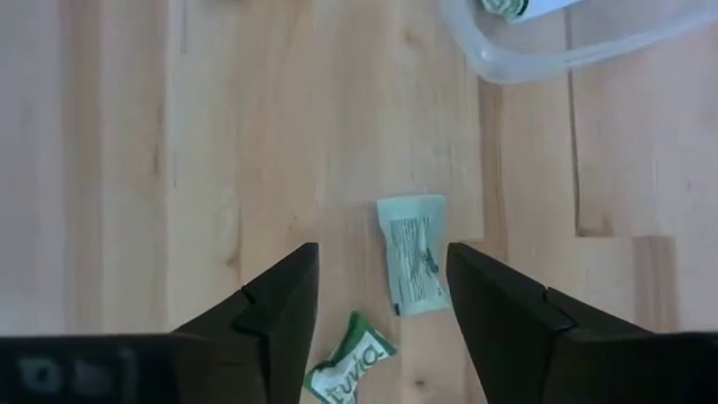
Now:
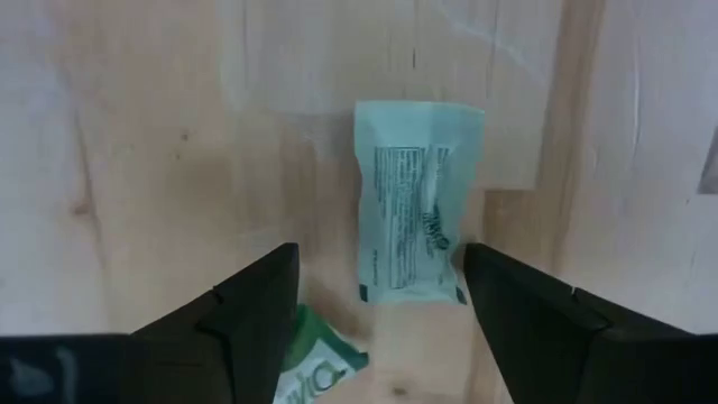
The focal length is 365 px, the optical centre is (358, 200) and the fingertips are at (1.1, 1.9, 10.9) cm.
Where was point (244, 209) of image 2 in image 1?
[323, 256]
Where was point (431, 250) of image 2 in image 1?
[429, 274]
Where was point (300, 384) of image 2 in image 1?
[354, 362]
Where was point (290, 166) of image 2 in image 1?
[349, 233]
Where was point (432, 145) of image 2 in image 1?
[420, 216]
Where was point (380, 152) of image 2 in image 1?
[393, 223]
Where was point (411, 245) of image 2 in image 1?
[418, 272]
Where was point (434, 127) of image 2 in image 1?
[420, 207]
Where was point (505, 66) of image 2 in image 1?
[458, 175]
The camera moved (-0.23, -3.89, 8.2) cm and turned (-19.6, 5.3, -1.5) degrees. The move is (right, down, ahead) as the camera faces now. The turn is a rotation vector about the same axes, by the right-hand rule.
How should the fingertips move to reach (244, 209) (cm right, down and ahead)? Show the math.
Same point in image 1: (323, 256)
Lens distortion: small
With the camera's turn undone = (323, 256) rotated by (19.6, -5.3, 1.5) degrees = (288, 128)
Parallax in y = 128 − 209 = -81 px
Pixels from centre = 128 − 200 = -72 px
Depth = (focal length × move down − pixels from centre × move ahead) / parallax = (365 × (-3.89) − (-72) × 8.2) / (-81) = (-1419.85 − (-590.4)) / (-81) = -829.45 / (-81) = 10.2 cm
Right of the camera = (x − centre x) × depth / focal length = (244 − 358) × 10.2 / 365 = -3.2 cm
Down from the camera = (y − centre y) × depth / focal length = (209 − 200) × 10.2 / 365 = 0.3 cm
Offset = (right, down, depth) − fingertips = (-3.2, 0.3, 10.2) − (1.1, 1.9, 10.9) = (-4.3, -1.6, -0.7) cm
Between the fingers? maybe
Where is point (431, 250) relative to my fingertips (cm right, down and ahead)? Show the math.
Same point in image 1: (429, 274)
Lens distortion: small
With the camera's turn undone = (429, 274) rotated by (19.6, -5.3, 1.5) degrees = (393, 149)
Parallax in y = 149 − 250 = -101 px
Pixels from centre = 149 − 200 = -51 px
Depth = (focal length × move down − pixels from centre × move ahead) / parallax = (365 × (-3.89) − (-51) × 8.2) / (-101) = (-1419.85 − (-418.2)) / (-101) = -1001.65 / (-101) = 9.9 cm
Right of the camera = (x − centre x) × depth / focal length = (431 − 358) × 9.9 / 365 = 2.0 cm
Down from the camera = (y − centre y) × depth / focal length = (250 − 200) × 9.9 / 365 = 1.4 cm
Offset = (right, down, depth) − fingertips = (2.0, 1.4, 9.9) − (1.1, 1.9, 10.9) = (0.9, -0.5, -1.0) cm
Between the fingers? yes
